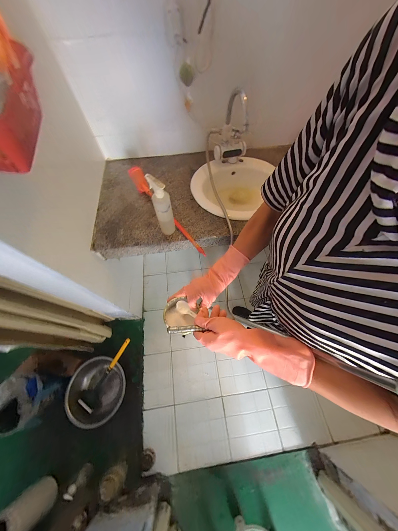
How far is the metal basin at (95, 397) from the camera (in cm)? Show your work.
Edge pixels: (96, 356), (95, 428)
Real size ≈ 43.4 cm
Size in pixels = √((96 - 95)² + (428 - 356)²) = 72 px
Focal length ≈ 170 px
Depth = focal length × real size / size in pixels = 170 × 43.4 / 72 = 102.5 cm
